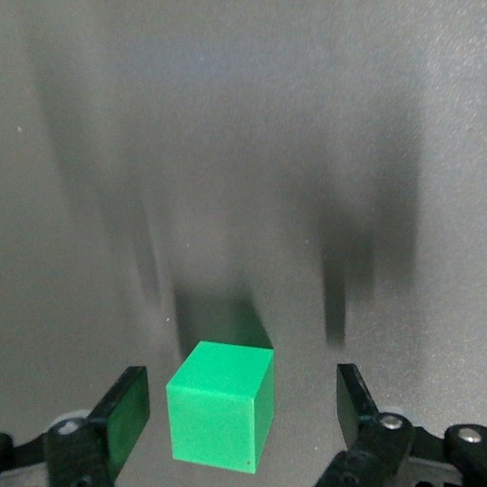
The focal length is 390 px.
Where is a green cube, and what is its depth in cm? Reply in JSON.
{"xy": [220, 393], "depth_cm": 14.3}
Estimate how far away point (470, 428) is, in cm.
10.2
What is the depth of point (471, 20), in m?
0.12
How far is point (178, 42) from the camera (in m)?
0.14
